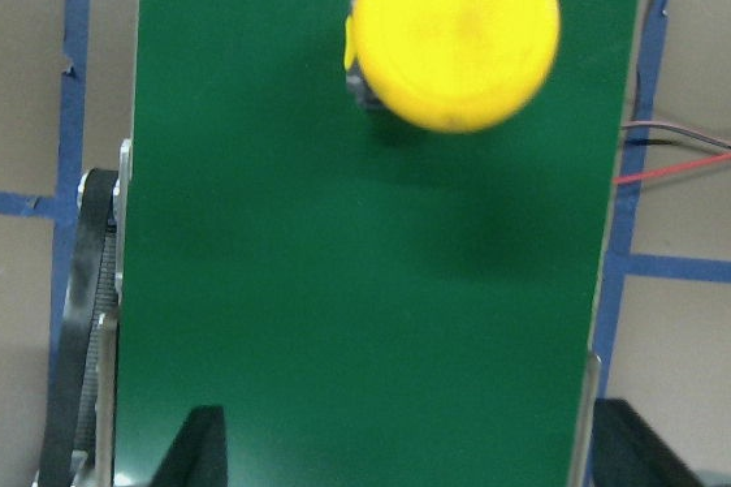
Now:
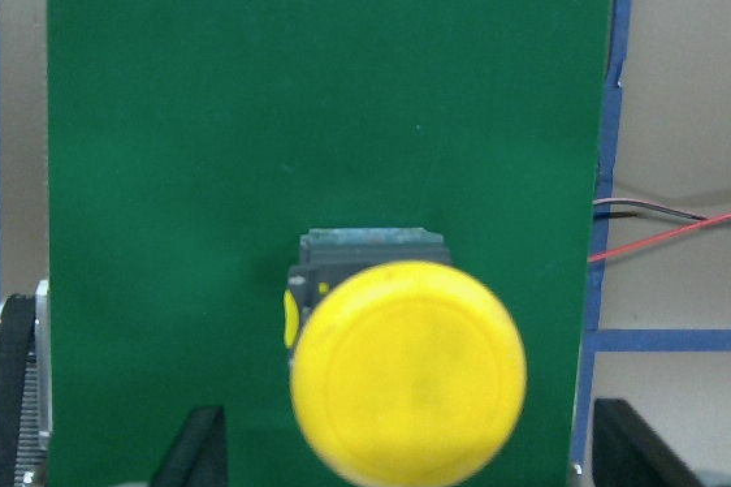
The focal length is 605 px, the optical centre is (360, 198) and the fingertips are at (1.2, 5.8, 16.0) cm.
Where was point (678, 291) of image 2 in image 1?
[711, 220]
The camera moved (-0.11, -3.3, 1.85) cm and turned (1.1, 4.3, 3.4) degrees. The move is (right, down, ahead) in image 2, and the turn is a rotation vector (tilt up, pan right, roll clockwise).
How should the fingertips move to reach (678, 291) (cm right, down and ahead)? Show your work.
In image 1: (711, 220)
Lens distortion: small
Corrected for the turn = (711, 220) rotated by (-1.1, -4.3, -3.4) degrees = (654, 212)
Disparity in y = 212 - 291 = -79 px
Pixels from centre = 212 - 198 = 14 px
Depth = (focal length * move down - pixels from centre * move ahead) / disparity = (605 * (-3.3) - 14 * 1.85) / (-79) = (-1996.5 - 25.9) / (-79) = -2022.4 / (-79) = 25.6 cm
Right of the camera = (x - centre x) * depth / focal length = (678 - 360) * 25.6 / 605 = 13.5 cm
Down from the camera = (y - centre y) * depth / focal length = (291 - 198) * 25.6 / 605 = 3.9 cm
From the fingertips = (right, down, depth) - fingertips = (13.5, 3.9, 25.6) - (1.2, 5.8, 16.0) = (12.3, -1.9, 9.6) cm
Would closing now pinch that exact spot? no
